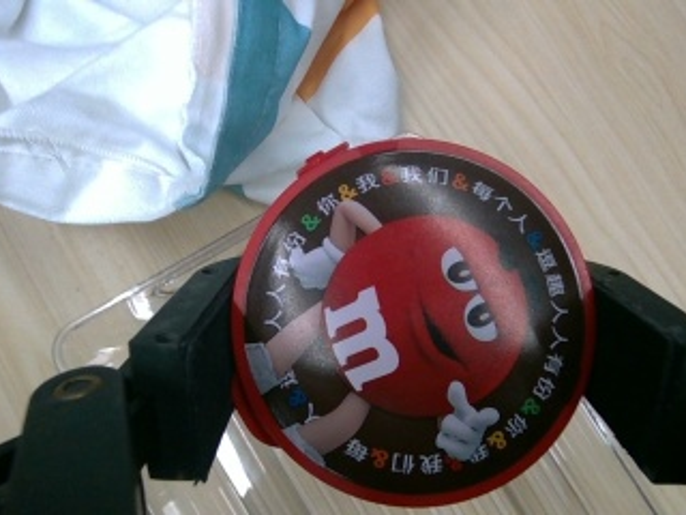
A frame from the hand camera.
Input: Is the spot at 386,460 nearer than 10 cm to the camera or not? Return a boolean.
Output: true
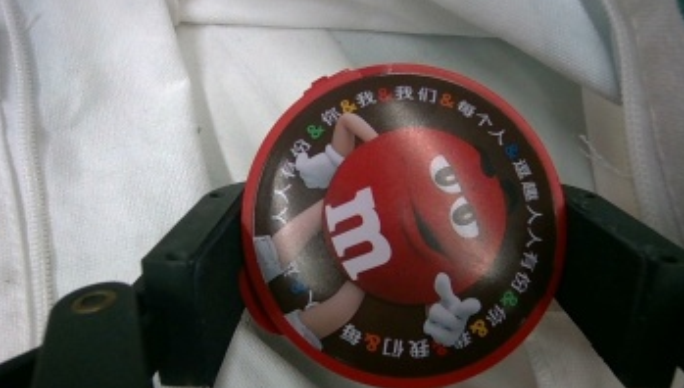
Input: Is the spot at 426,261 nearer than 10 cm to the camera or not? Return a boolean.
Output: true
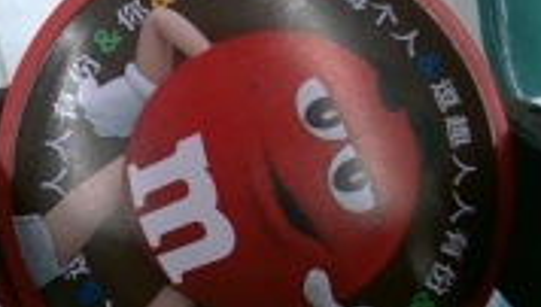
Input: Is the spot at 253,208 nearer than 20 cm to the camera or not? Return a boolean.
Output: true
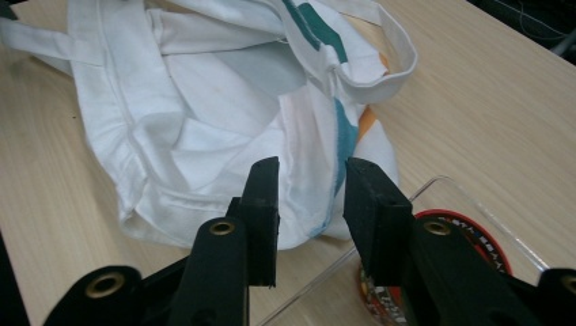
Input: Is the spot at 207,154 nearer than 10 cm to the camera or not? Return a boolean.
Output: false
